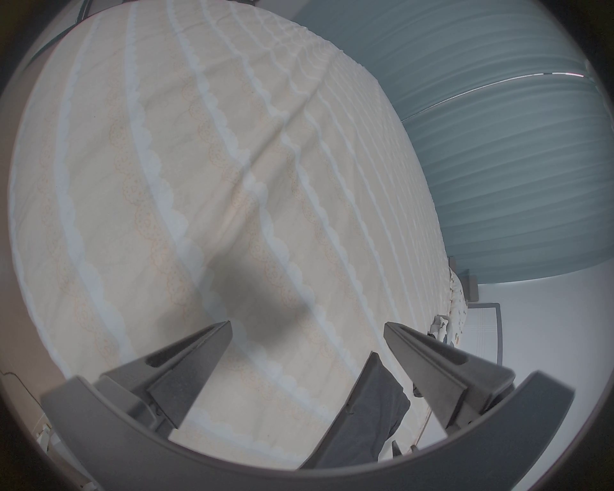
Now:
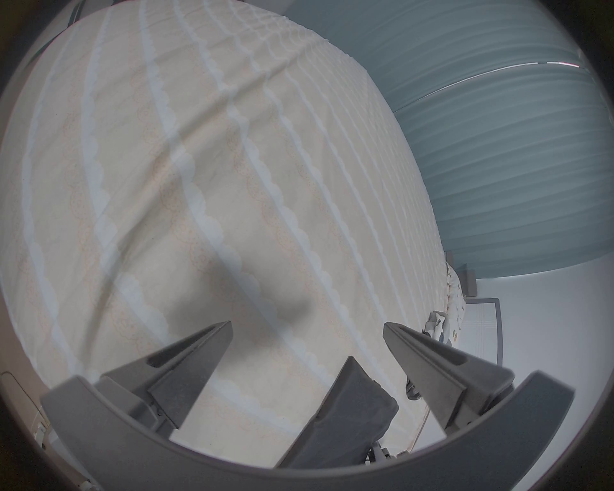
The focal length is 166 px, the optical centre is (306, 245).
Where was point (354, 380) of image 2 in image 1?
[376, 373]
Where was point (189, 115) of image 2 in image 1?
[251, 140]
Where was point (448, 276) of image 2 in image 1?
[451, 281]
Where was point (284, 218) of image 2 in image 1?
[330, 237]
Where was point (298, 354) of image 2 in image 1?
[338, 349]
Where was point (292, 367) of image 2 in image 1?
[334, 361]
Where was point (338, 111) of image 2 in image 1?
[361, 131]
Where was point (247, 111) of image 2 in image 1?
[296, 137]
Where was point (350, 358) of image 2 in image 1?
[373, 353]
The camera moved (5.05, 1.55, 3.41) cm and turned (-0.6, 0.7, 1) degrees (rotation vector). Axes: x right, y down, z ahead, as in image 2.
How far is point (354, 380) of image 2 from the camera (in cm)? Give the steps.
Same point in image 1: (376, 373)
Lens distortion: too large to triangulate
Depth by eye ≈ 19.1 cm
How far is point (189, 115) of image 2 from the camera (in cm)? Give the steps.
Same point in image 1: (251, 140)
Lens distortion: too large to triangulate
Depth by eye ≈ 11.0 cm
